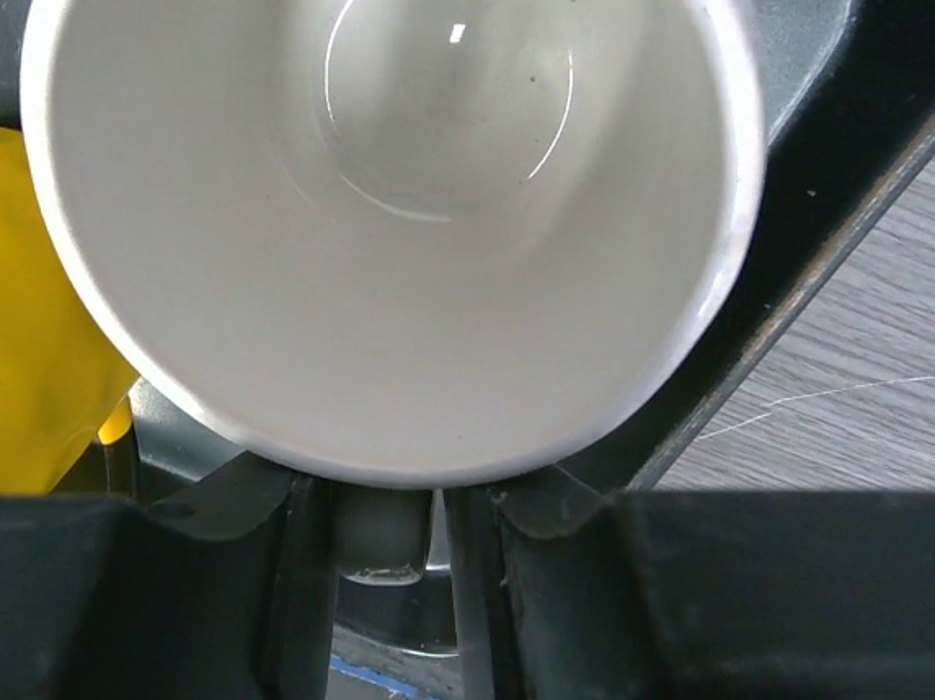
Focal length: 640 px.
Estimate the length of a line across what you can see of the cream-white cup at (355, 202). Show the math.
True span ≈ 8.6 cm
Opposite edges: (39, 202), (757, 202)
Span in the image = 757 − 39 = 718 px
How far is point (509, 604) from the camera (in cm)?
5.5
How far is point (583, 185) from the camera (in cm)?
11.2
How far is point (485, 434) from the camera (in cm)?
8.9
